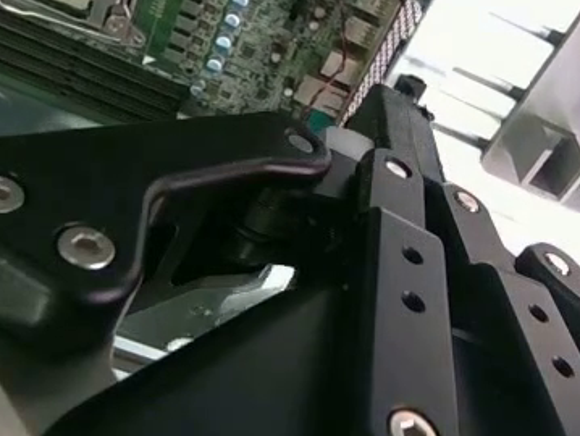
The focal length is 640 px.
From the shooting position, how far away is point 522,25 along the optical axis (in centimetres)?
34.3

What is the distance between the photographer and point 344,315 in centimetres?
8.9

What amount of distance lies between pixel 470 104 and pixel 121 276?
1.105ft

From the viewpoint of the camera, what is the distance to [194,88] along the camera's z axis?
36.3cm

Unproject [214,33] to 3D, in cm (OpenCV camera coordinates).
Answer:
(-4.2, -10.2, 34.9)

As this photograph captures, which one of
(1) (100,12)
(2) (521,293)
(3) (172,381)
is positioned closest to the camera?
(3) (172,381)

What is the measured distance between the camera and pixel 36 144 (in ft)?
0.287

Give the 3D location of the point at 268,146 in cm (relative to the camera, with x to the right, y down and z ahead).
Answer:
(-0.3, -1.2, 11.0)

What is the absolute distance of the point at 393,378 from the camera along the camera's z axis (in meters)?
0.072

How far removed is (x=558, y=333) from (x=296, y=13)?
271 mm

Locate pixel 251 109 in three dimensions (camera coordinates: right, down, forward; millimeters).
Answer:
(-22, -64, 376)

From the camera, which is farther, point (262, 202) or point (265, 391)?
point (262, 202)

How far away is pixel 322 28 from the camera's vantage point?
1.111 feet

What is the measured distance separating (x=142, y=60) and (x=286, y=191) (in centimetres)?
27.9

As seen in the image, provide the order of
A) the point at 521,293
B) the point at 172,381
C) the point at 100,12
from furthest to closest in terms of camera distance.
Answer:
the point at 100,12 → the point at 521,293 → the point at 172,381

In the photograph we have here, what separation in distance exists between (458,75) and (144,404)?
336 mm

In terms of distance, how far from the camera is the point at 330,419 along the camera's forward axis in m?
0.074

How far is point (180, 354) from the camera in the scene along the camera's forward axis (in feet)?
0.251

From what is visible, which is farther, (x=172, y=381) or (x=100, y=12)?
(x=100, y=12)

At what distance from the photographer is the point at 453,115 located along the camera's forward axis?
1.257 ft

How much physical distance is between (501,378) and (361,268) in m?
0.025

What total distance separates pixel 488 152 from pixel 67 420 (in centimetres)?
36.4

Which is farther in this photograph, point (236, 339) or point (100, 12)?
point (100, 12)
